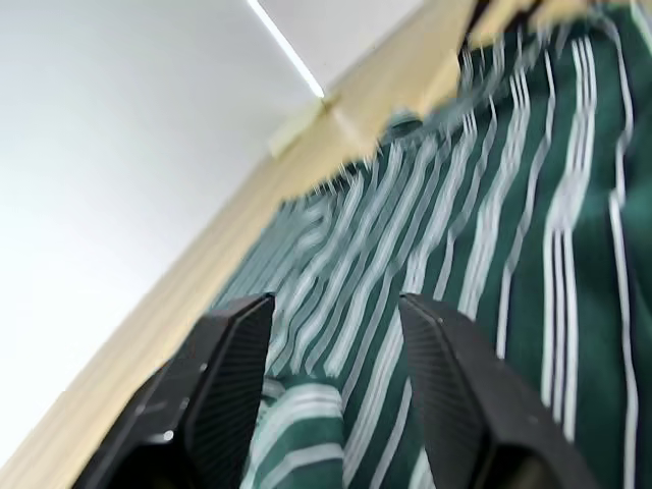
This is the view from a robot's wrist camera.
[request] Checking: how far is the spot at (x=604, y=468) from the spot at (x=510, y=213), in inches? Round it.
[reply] It's about 5 in.
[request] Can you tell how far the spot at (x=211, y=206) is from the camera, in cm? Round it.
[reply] Estimated at 74 cm.
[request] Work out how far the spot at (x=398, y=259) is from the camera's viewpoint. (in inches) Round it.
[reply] About 8 in.
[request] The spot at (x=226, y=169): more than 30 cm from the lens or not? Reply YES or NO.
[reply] YES.
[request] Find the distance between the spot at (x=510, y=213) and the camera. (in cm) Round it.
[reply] Approximately 17 cm.
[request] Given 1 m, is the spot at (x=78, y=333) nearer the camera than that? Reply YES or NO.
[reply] YES.
